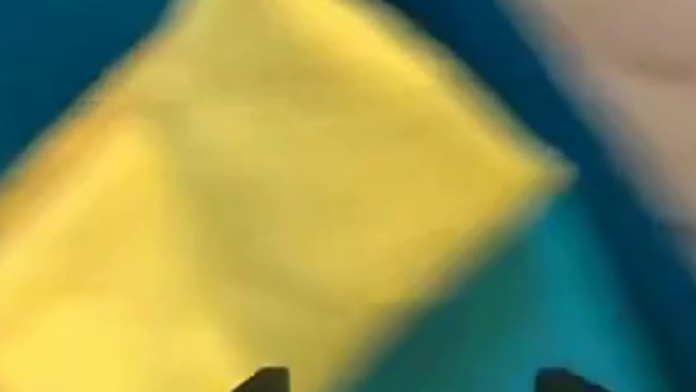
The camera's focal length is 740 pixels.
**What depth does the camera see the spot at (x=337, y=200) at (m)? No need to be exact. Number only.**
0.17

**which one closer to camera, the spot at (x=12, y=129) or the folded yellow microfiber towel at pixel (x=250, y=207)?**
folded yellow microfiber towel at pixel (x=250, y=207)

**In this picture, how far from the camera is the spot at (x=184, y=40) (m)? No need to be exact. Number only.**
0.19

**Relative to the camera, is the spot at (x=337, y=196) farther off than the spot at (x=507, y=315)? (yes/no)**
no

